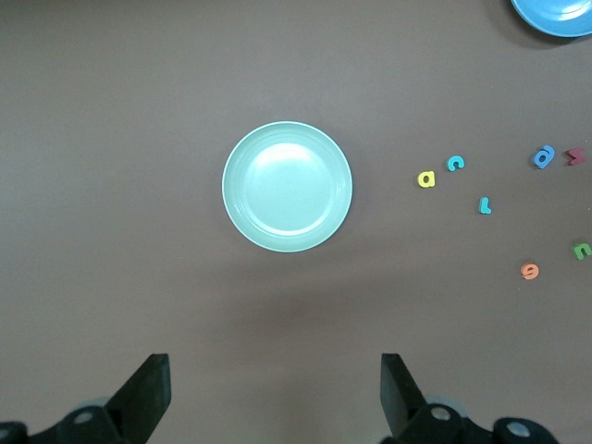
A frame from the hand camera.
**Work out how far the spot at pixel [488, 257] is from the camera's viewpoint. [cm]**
Approximately 58.3 centimetres.

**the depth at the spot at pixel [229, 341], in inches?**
23.9 inches or so.

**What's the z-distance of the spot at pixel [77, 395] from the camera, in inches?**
Maybe 24.6 inches.

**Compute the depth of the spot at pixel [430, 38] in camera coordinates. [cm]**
I'd estimate 53.4 centimetres.

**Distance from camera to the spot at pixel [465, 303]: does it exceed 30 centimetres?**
yes

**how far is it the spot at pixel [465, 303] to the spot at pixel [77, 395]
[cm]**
I'd say 69.1 centimetres.

